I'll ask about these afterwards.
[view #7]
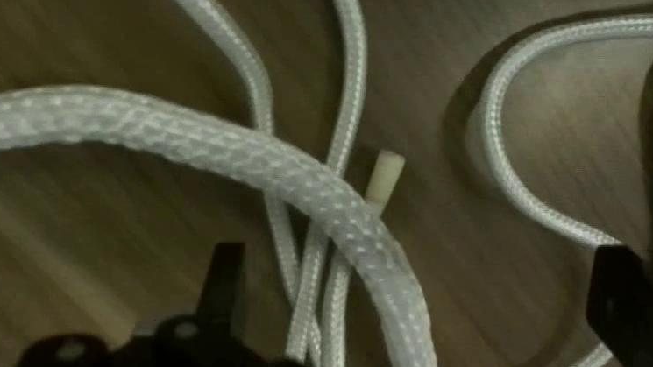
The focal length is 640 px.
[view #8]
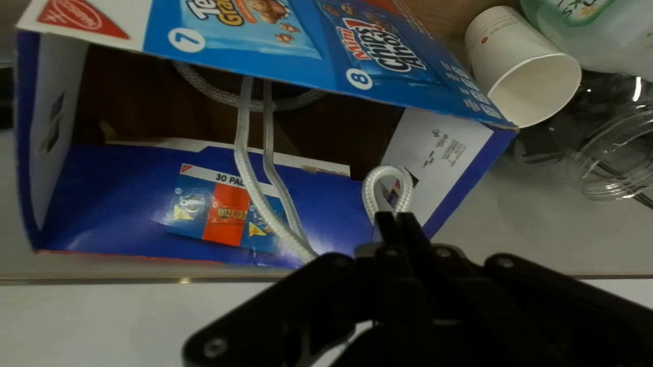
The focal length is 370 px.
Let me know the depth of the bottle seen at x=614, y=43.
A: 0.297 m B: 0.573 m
A
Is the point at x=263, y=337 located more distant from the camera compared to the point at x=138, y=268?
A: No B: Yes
A
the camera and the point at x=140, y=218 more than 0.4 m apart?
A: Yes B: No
B
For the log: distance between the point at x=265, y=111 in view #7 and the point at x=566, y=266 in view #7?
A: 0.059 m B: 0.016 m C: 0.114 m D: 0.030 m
C
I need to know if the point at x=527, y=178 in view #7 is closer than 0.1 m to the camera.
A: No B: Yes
A
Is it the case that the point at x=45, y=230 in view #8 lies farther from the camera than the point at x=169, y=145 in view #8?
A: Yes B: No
B
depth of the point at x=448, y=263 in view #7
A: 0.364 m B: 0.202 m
B
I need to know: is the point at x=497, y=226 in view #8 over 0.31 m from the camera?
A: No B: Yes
B
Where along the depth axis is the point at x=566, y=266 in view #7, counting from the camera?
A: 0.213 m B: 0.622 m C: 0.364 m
A
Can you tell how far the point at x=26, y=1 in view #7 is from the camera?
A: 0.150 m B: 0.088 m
A
